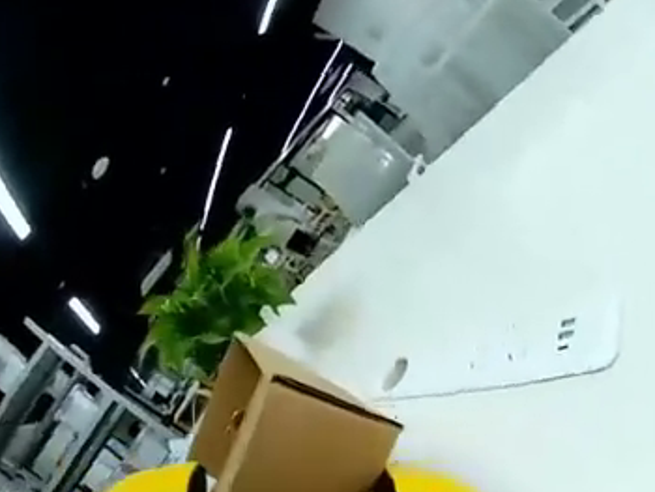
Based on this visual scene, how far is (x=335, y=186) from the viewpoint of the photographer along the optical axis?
6.277ft

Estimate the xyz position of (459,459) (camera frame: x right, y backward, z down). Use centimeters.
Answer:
(9.6, -23.4, 14.3)

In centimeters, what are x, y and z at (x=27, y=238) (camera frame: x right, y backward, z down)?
(-228.7, -239.8, -12.8)

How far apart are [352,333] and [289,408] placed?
1.804 feet

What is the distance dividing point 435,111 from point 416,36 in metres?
0.19

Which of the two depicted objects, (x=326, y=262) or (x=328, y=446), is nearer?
(x=328, y=446)

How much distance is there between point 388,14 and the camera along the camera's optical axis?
4.93 metres

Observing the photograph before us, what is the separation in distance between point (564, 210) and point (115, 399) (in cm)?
242.9

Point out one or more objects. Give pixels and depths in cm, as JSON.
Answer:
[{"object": "white power strip", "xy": [508, 350], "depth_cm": 27.3}, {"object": "green plant", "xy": [218, 303], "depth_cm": 72.4}]

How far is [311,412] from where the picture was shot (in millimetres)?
97

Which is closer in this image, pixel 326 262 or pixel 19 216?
pixel 326 262

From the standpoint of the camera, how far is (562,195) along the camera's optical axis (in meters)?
0.33

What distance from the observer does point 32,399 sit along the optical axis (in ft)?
7.12

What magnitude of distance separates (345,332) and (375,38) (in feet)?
18.36

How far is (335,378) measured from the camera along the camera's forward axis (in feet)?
1.82

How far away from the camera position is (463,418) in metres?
0.27

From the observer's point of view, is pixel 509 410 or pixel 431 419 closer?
pixel 509 410

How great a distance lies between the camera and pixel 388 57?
0.90 m
